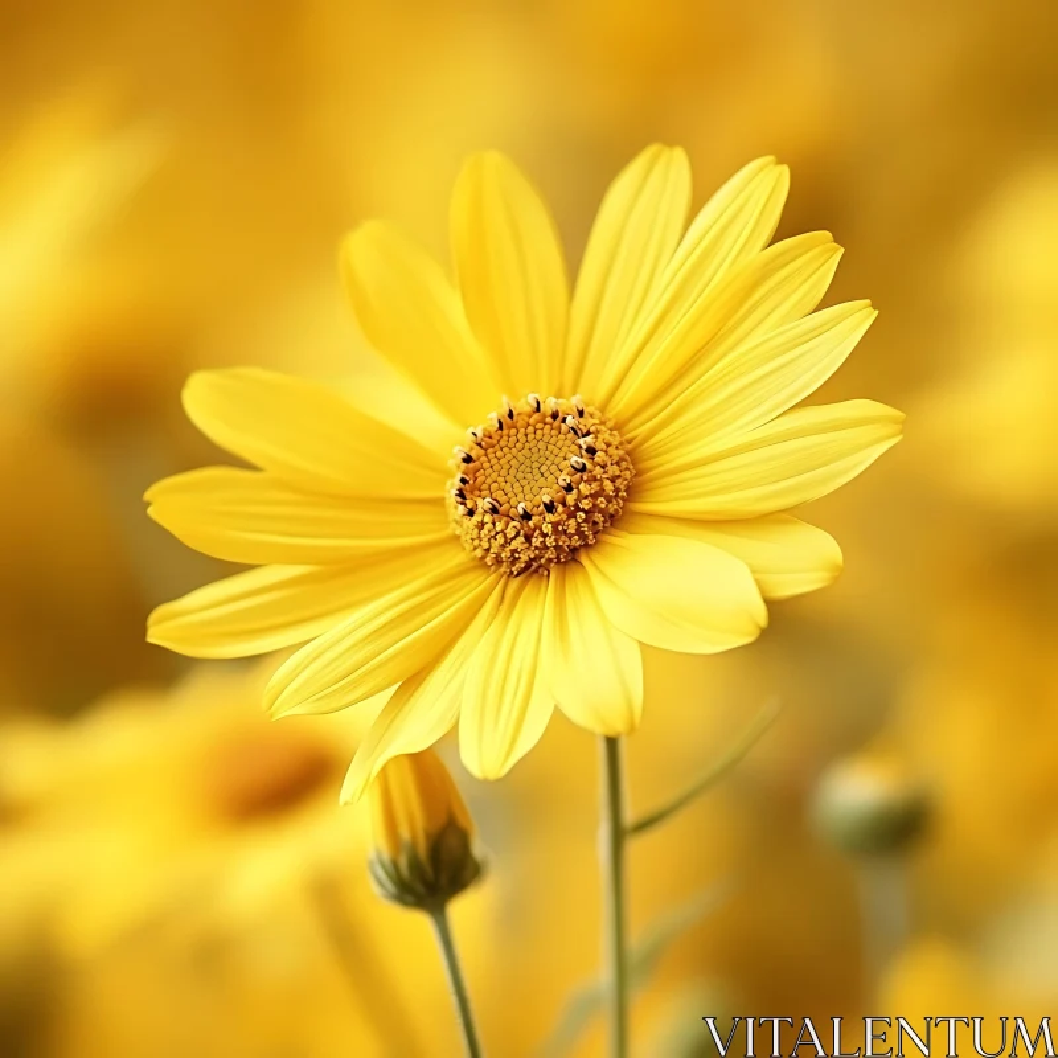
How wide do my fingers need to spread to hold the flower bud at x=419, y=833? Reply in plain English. It's about 0.008 m across.
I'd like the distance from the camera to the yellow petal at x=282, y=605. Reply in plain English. It's roughly 0.146 m from the lens.
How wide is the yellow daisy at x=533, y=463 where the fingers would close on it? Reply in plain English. About 0.060 m.
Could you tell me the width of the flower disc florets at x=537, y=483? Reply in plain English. I'd say 0.015 m.
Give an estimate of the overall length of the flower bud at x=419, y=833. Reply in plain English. Roughly 0.012 m.
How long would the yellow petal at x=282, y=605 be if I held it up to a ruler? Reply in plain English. around 0.024 m
